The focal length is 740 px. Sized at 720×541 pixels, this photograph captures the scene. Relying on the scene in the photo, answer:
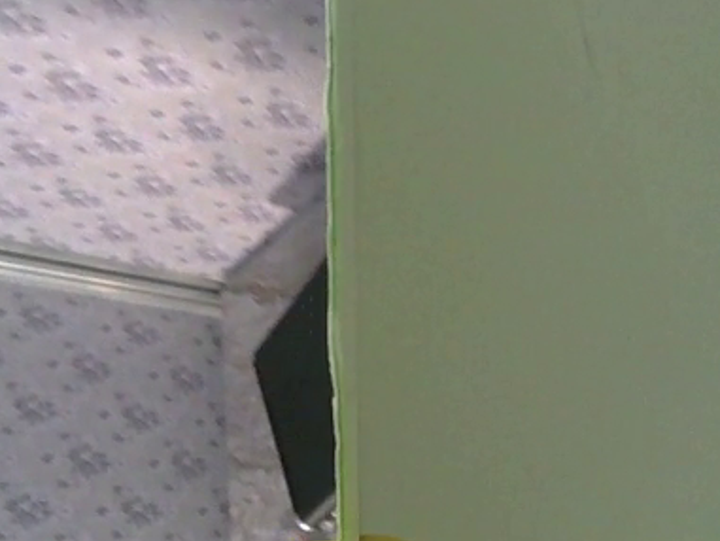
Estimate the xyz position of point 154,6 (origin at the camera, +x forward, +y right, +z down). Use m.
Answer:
(0.603, -0.168, -0.214)

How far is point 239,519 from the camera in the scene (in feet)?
2.839

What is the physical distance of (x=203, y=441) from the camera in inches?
37.80

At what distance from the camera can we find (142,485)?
2.905 ft

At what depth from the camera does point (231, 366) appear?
37.40 inches

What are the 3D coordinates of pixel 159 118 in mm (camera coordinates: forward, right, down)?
(722, -196, -148)

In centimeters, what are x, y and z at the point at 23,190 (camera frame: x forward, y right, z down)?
(79.8, -36.7, -8.8)

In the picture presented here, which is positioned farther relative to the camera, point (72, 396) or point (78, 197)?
point (72, 396)

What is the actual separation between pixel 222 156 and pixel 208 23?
18.5 cm

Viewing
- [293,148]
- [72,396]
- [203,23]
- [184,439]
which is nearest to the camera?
[203,23]

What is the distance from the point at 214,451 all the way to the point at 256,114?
1.502 feet

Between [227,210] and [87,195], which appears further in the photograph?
[227,210]

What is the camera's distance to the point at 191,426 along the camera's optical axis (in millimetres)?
960

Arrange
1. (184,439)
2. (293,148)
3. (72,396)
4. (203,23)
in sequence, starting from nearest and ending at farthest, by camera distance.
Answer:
(203,23) < (293,148) < (72,396) < (184,439)

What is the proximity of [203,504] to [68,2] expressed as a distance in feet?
1.999

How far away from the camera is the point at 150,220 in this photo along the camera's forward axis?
2.894ft

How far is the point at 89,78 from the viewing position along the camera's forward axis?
665mm

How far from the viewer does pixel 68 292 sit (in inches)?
36.89

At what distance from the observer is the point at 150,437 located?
3.007 feet

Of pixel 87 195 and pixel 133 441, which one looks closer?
pixel 87 195

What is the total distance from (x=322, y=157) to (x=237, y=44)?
189 mm

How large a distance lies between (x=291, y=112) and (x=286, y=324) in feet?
0.690

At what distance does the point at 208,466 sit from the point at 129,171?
1.298ft
